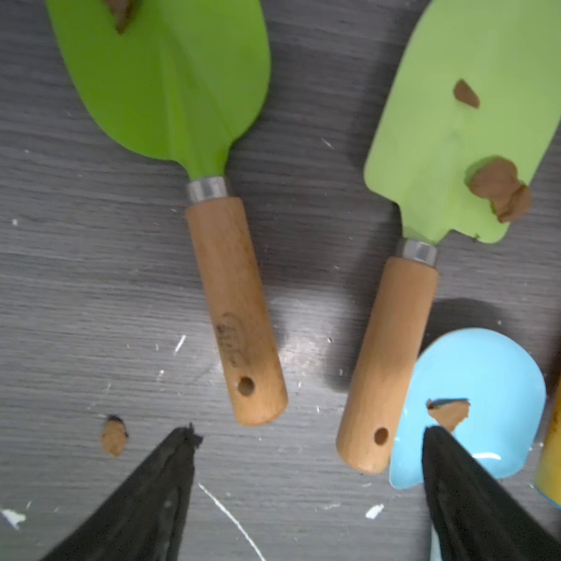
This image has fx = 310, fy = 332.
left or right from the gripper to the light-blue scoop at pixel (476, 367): Right.
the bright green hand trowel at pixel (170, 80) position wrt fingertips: Left by 47 mm, up by 94 mm, forward by 65 mm.
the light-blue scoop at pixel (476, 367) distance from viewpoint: 142 mm.
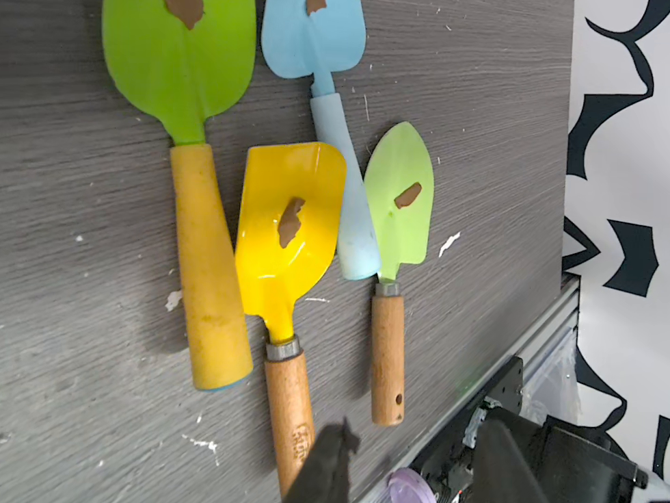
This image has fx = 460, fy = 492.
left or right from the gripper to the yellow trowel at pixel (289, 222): Left.
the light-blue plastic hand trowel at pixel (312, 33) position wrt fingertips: Left by 50 mm, up by 49 mm, forward by 197 mm.
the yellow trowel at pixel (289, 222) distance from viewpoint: 244 mm.
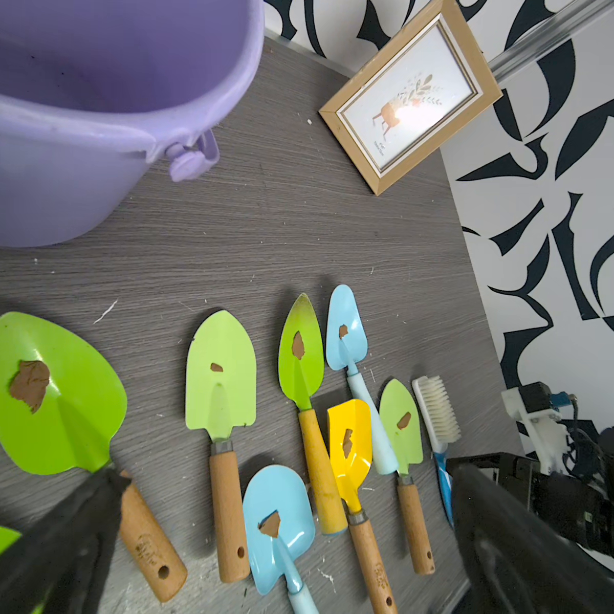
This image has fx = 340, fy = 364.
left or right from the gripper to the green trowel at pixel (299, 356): Right.
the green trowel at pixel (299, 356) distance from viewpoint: 359 mm.
